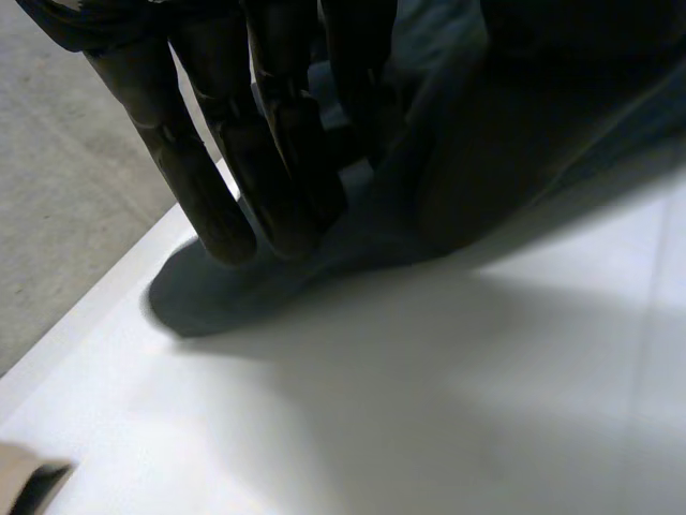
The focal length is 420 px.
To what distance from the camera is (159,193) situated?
0.56 metres

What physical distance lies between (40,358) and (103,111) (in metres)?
0.30

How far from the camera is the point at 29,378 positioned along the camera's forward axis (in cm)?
38.9

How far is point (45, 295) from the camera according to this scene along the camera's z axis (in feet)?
1.53

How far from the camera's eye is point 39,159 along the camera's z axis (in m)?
0.47

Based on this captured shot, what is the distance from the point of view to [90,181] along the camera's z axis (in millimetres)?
500

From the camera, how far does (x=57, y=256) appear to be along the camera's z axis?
1.561 feet

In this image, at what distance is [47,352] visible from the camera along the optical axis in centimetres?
41.2

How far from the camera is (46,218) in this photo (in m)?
0.47

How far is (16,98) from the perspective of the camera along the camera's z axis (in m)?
0.45

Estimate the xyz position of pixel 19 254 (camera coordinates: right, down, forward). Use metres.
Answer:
(-0.352, -0.007, 0.452)

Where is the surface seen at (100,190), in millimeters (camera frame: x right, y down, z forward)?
(-296, -86, 507)

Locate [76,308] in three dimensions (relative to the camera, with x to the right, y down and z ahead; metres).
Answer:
(-0.295, 0.052, 0.460)

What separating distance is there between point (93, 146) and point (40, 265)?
0.15 m

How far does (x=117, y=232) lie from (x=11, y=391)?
0.677 feet
